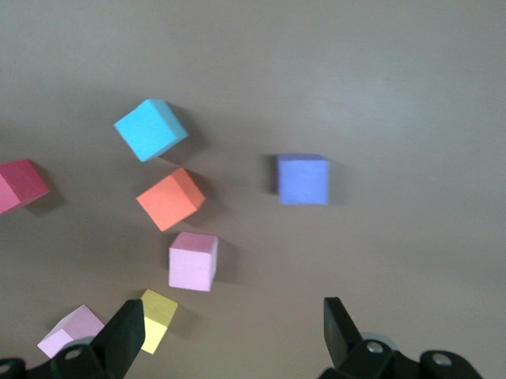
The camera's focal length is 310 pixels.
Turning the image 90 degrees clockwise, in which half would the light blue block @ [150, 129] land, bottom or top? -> top
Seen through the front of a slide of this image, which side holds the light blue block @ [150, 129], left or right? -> left
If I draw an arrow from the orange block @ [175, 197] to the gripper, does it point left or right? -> right
